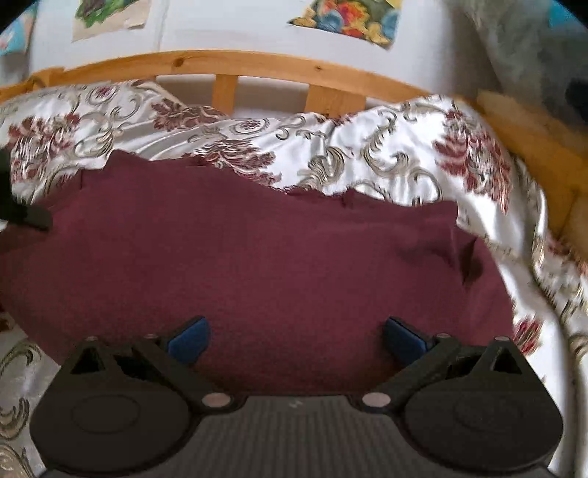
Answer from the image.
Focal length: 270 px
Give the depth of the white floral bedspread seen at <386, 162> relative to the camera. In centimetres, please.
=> 32.9 cm
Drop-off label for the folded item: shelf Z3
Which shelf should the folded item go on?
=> It should go on shelf Z3.
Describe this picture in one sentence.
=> A black gripper with two rounded fingers is in front of a maroon piece of clothing or cloth draped over patterned white fabric, with a wooden rail behind it.
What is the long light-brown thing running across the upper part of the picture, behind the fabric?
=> It is a wooden rail.
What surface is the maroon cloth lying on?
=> White fabric with a floral and scroll pattern
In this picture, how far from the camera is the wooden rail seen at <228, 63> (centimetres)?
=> 42.6 cm
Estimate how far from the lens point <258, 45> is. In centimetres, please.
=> 45.6 cm
